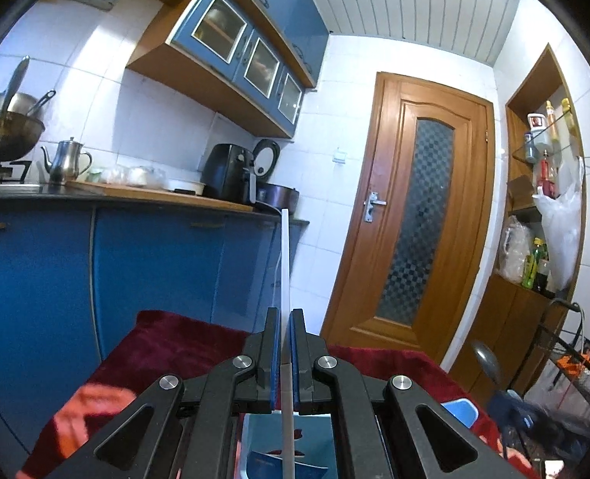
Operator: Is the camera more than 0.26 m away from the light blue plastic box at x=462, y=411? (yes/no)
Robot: no
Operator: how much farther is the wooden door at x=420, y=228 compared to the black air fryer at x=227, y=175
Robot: 0.238 m
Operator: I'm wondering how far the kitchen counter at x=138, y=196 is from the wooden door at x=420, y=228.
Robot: 1.351 m
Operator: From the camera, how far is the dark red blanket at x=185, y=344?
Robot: 0.306 m
